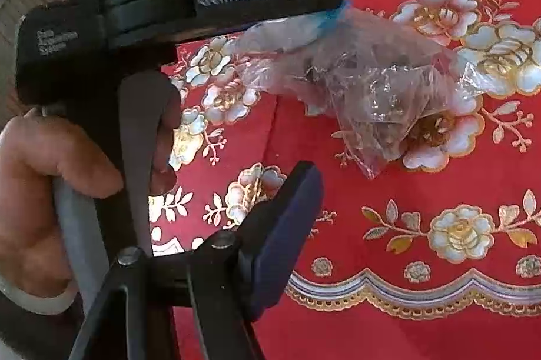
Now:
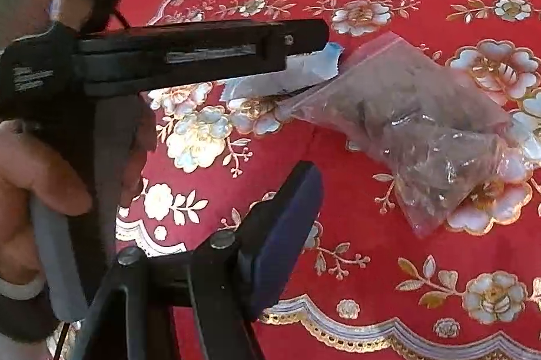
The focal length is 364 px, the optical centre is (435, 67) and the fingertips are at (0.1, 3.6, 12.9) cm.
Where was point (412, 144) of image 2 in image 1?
[359, 95]
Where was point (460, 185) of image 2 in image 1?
[406, 123]
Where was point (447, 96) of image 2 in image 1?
[385, 44]
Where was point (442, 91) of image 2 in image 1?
[380, 41]
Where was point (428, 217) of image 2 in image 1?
[383, 162]
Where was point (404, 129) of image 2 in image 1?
[345, 78]
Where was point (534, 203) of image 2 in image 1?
[488, 132]
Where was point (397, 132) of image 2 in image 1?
[340, 82]
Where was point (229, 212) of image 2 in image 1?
[211, 198]
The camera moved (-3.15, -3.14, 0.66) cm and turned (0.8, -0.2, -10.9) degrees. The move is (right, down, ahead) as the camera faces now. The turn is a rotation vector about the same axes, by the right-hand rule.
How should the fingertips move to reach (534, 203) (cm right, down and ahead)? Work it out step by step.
In image 1: (488, 132)
Lens distortion: too large to triangulate
Depth by eye ~ 17.7 cm
Right of the camera ~ 5.2 cm
Down from the camera ~ 7.2 cm
From the fingertips = (right, down, depth) - fingertips = (5.2, 7.2, 17.7) - (0.1, 3.6, 12.9) = (5.1, 3.6, 4.8) cm
Between the fingers? no
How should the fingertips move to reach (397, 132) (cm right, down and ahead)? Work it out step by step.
In image 1: (340, 82)
Lens distortion: small
Without the rotation = (340, 82) rotated by (-0.8, 0.2, 10.9) degrees = (340, 69)
Shift in y = 69 - 132 = -63 px
Pixels from centre = 69 - 67 = 2 px
Depth = (focal length * move down - pixels from centre * move ahead) / shift = (364 * (-3.14) - 2 * 0.66) / (-63) = (-1142.96 - 1.32) / (-63) = -1144.28 / (-63) = 18.2 cm
Right of the camera = (x - centre x) * depth / focal length = (397 - 435) * 18.2 / 364 = -1.9 cm
Down from the camera = (y - centre y) * depth / focal length = (132 - 67) * 18.2 / 364 = 3.2 cm
From the fingertips = (right, down, depth) - fingertips = (-1.9, 3.2, 18.2) - (0.1, 3.6, 12.9) = (-2.0, -0.4, 5.3) cm
Between the fingers? no
